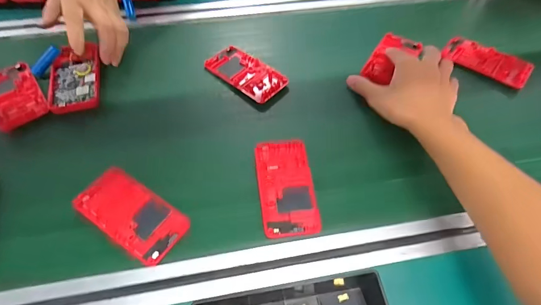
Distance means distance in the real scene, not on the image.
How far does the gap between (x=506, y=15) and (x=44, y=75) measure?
0.905 meters

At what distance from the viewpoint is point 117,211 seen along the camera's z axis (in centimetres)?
38.2

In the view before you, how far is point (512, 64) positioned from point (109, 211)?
0.587m

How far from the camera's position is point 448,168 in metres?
0.358

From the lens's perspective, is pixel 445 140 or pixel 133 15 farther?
pixel 133 15

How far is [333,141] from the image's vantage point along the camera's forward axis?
0.480 meters

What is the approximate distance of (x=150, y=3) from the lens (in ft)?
2.034

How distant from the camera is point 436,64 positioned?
1.489 feet

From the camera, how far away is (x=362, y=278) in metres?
0.340

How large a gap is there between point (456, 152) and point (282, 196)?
0.184 m

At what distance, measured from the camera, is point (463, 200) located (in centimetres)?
34.4

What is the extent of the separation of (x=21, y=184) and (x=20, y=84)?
0.515 ft

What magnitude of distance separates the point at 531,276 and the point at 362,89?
28.3cm

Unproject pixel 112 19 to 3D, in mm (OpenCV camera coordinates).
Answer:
(-215, -180, 472)

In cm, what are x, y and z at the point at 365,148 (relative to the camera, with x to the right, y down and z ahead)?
(12.6, -0.6, 46.4)

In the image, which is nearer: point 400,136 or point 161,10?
point 400,136

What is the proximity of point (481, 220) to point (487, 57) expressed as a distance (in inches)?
12.76

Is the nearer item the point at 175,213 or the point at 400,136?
the point at 175,213

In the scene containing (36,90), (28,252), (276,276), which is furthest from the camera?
(36,90)

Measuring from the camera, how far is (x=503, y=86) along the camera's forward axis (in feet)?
1.701

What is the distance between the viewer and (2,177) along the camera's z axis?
0.415 metres

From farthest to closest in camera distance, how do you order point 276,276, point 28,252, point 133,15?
point 133,15
point 28,252
point 276,276

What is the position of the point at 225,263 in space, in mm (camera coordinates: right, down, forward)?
(-46, 115, 362)
